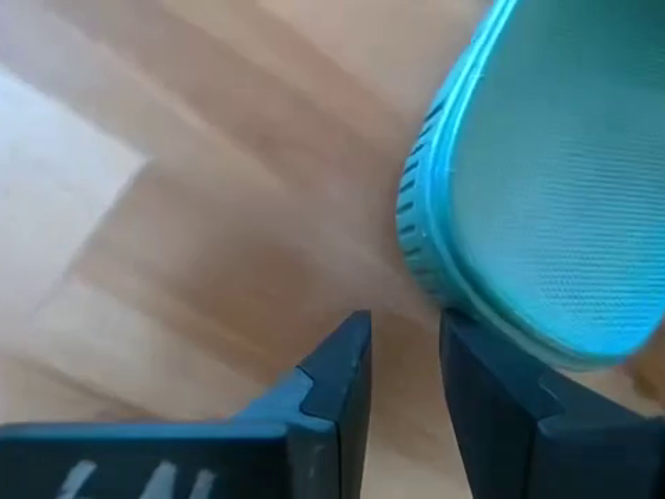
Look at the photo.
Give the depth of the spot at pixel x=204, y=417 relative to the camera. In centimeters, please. Looks like 10.4 cm.
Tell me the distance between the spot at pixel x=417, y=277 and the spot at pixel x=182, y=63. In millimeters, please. Roughly 79 mm in a straight line.
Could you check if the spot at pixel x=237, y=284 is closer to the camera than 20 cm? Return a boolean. True
